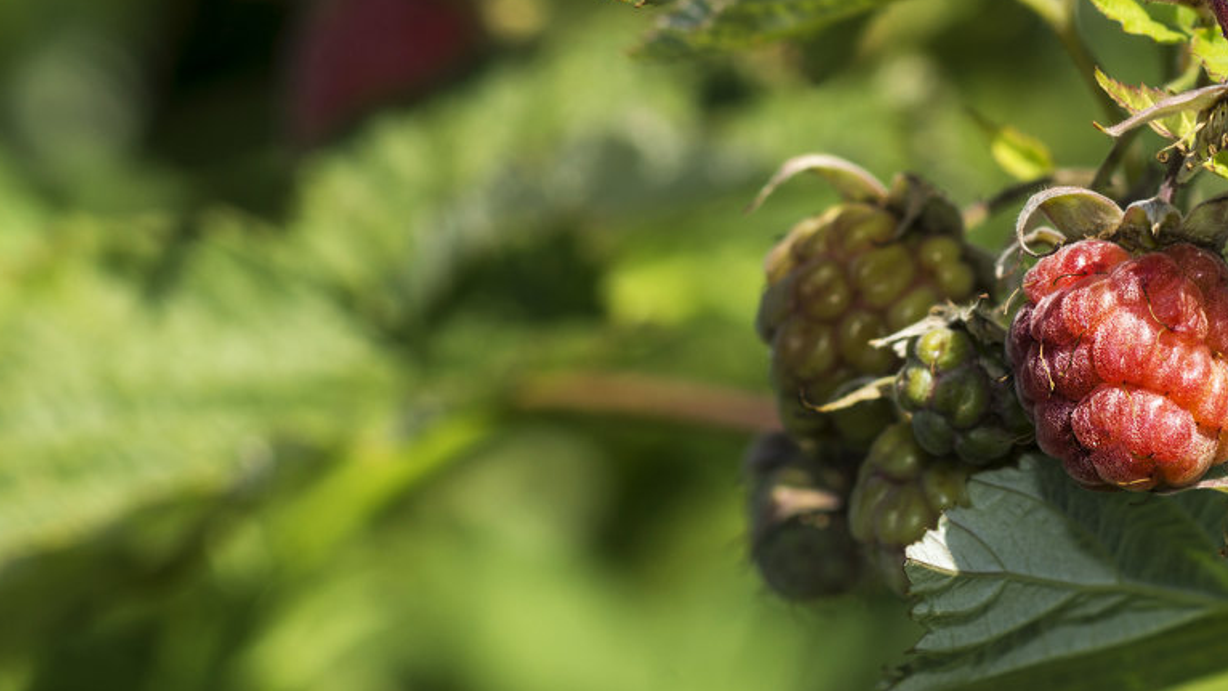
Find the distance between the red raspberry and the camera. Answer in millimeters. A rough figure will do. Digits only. 174
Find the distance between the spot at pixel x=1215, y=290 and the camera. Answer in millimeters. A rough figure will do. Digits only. 178
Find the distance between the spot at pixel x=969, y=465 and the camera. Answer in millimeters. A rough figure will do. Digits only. 192
